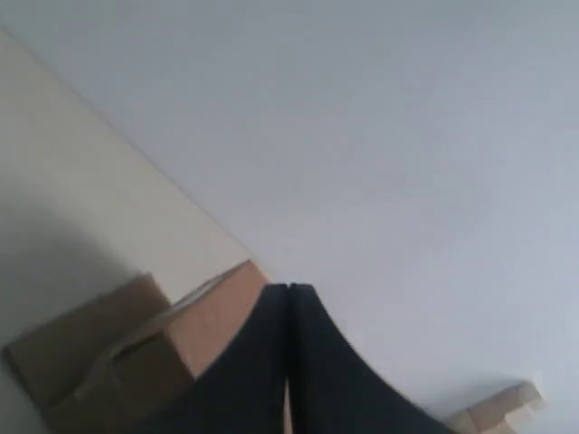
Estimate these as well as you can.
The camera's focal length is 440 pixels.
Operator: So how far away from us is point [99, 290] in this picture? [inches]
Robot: Estimated at 16.2 inches.
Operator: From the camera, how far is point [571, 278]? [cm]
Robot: The depth is 78.1 centimetres.
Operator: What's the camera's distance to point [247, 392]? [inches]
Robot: Looks like 2.7 inches.
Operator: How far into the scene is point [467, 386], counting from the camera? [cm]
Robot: Point [467, 386] sits about 92.4 centimetres away.
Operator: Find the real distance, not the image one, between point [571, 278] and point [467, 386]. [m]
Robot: It comes to 0.312 metres.
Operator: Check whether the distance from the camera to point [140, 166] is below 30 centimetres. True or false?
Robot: false
